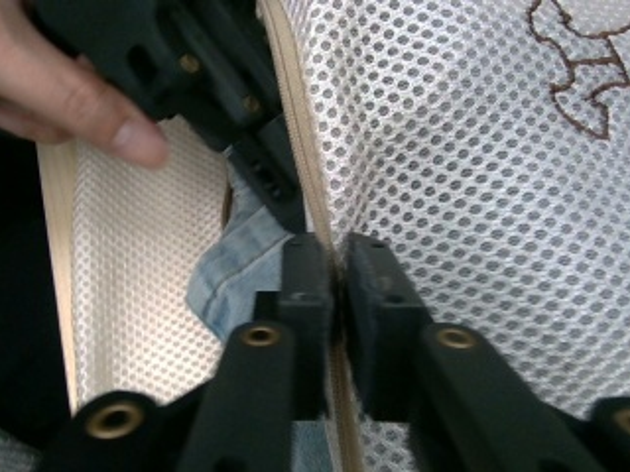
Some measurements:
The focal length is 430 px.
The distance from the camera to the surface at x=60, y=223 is 20.0 centimetres.
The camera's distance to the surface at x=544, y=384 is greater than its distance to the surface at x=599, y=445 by 7.1 centimetres.
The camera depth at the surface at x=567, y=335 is 13.5 centimetres.
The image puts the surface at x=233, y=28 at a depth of 13.1 centimetres.
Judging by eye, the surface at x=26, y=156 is 32.8 centimetres from the camera.
